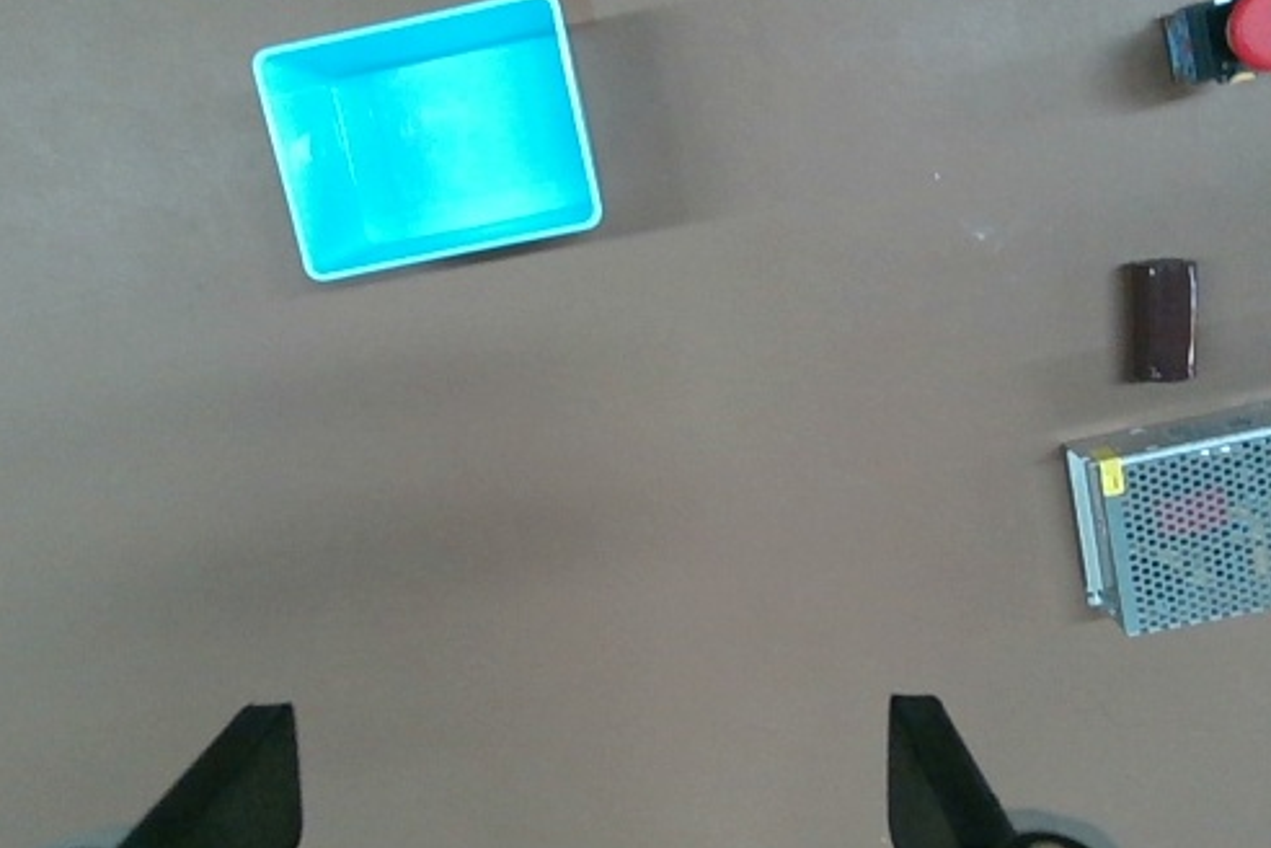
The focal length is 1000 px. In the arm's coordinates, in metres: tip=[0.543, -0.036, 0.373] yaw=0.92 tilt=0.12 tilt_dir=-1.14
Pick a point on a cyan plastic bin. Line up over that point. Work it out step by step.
Cyan plastic bin: at (430, 133)
Where the gripper would land: (683, 321)
Gap right in the image ≈ -0.131 m
Gap up in the image ≈ 0.101 m
Image right, in the arm's axes = (cos(yaw), sin(yaw)) = (cos(0.92), sin(0.92)) = (0.606, 0.796)
Image up, in the arm's axes = (-sin(yaw), cos(yaw)) = (-0.796, 0.606)
Move = gap right × image right + gap up × image up = -0.131 × (0.606, 0.796) + 0.101 × (-0.796, 0.606) = (-0.160, -0.043) m
Target = tip + move = (0.543, -0.036) + (-0.160, -0.043) = (0.383, -0.079) m
Length of the move = √((-0.160)² + (-0.043)²) = 0.166 m
Lined up to begin with (within 0.02 m)? 0.166 ≥ 0.02, so no
